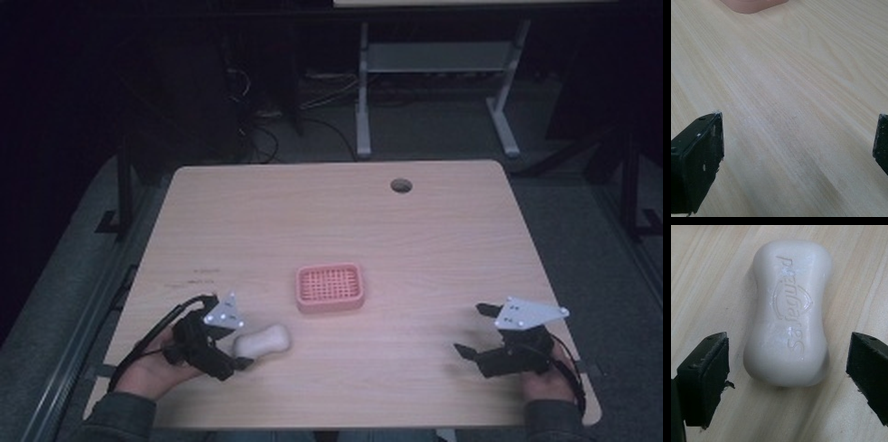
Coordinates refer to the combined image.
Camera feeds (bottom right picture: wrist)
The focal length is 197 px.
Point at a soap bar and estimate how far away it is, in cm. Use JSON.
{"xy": [788, 310], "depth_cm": 11.0}
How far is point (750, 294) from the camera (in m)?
0.15
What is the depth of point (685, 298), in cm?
14.9
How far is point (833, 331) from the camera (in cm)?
13.7
